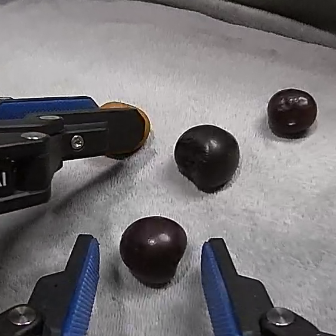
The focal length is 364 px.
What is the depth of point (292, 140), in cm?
16.3
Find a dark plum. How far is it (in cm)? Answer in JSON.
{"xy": [152, 249], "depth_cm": 12.3}
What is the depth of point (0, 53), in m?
0.265
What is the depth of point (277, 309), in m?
0.077
